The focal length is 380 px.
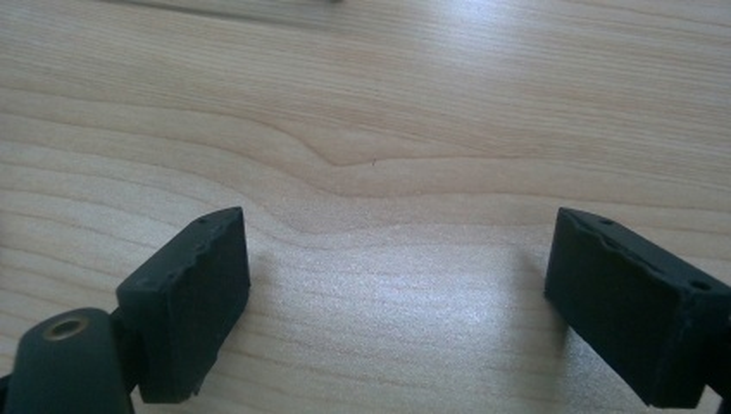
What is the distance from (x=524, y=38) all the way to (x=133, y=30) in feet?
0.526

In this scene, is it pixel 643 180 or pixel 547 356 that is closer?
pixel 547 356

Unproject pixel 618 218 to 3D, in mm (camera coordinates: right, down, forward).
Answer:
(78, 4, 114)

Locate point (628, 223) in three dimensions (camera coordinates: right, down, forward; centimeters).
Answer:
(8.0, 0.5, 11.4)

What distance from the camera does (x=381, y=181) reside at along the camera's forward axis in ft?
0.392

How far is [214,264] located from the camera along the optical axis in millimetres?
74

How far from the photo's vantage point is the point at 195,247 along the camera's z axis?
0.232ft

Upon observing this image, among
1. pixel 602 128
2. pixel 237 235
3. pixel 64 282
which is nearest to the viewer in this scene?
pixel 237 235

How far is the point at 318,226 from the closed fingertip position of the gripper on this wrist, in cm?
2.3

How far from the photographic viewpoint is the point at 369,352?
3.78 inches

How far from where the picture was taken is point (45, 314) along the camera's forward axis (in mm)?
100

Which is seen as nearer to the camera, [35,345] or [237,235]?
[35,345]

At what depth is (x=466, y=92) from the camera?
13.7 cm

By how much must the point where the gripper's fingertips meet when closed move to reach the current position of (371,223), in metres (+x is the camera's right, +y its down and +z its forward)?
(-0.007, -0.001, 0.001)

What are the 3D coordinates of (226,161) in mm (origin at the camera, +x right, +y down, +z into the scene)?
(-45, -15, 123)

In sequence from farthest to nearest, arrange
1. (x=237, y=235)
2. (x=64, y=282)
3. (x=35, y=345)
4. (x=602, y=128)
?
(x=602, y=128) > (x=64, y=282) > (x=237, y=235) > (x=35, y=345)

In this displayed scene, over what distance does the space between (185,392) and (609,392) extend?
9.6 centimetres

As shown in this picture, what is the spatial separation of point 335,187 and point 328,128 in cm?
2.4

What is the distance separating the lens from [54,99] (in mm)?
136

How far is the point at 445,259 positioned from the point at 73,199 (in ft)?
0.382

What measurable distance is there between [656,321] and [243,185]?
107 mm

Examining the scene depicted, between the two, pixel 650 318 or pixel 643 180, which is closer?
pixel 650 318

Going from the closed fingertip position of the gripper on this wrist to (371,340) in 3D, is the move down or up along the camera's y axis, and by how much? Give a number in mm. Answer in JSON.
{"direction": "down", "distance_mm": 28}

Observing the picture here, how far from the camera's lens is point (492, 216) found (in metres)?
0.114

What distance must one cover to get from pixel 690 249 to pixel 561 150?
4.6 cm

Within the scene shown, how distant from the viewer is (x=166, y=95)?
137mm

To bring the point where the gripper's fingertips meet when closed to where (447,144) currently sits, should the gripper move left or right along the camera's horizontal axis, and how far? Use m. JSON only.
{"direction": "right", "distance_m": 0.019}
